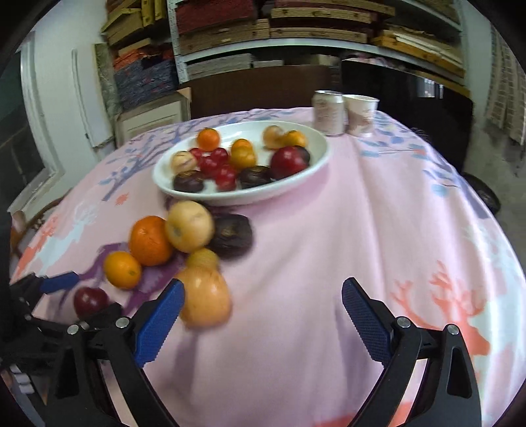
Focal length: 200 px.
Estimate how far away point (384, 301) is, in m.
0.125
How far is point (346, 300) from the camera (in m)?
0.109
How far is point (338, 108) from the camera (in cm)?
32.5
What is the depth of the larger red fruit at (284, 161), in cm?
21.2
